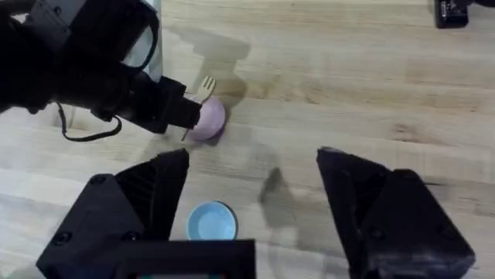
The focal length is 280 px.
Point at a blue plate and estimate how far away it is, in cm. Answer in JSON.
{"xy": [212, 223], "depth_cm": 44.4}
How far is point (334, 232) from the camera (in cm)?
41.6
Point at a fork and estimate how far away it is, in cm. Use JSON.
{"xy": [209, 84], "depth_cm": 49.7}
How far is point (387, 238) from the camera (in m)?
0.104
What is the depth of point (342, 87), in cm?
45.5
